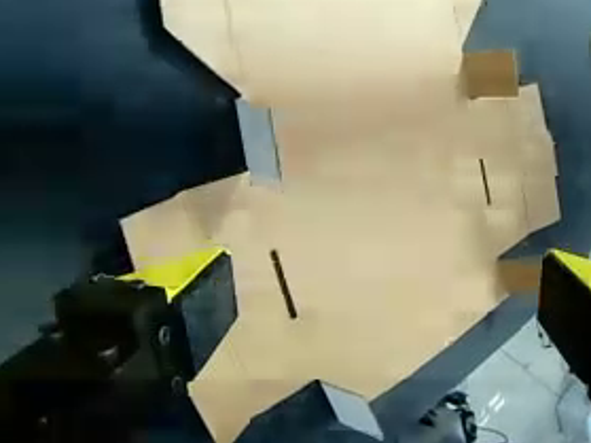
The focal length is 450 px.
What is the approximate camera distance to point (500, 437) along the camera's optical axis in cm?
182.7

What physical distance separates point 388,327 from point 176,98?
0.198 m

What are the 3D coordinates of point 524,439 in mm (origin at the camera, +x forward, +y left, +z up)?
(1971, -1089, -1252)

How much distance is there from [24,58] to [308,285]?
193 millimetres

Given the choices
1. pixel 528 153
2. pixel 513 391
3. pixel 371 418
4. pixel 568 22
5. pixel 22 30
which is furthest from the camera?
pixel 513 391

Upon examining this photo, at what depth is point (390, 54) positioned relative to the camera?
0.273 meters

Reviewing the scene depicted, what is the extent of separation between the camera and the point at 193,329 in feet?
0.322

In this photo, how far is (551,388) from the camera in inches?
79.98

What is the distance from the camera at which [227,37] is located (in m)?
0.217

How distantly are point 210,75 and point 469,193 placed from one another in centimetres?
21.6

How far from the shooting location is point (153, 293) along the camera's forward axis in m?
0.087

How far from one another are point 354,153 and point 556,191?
243 mm

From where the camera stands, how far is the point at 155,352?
82 millimetres

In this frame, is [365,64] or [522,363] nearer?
[365,64]

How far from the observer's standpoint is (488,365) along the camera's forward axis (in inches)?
65.86

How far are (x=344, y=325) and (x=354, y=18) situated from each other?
194 mm

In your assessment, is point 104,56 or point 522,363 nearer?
point 104,56

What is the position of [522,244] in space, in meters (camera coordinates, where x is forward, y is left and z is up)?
(0.375, -0.203, -0.030)

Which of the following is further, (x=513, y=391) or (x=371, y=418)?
(x=513, y=391)

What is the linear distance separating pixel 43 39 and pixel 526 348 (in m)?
2.124

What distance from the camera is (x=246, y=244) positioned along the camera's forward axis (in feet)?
0.788

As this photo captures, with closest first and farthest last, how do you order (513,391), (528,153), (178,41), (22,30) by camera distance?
1. (22,30)
2. (178,41)
3. (528,153)
4. (513,391)

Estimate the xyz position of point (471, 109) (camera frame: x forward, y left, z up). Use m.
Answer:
(0.320, -0.136, 0.085)
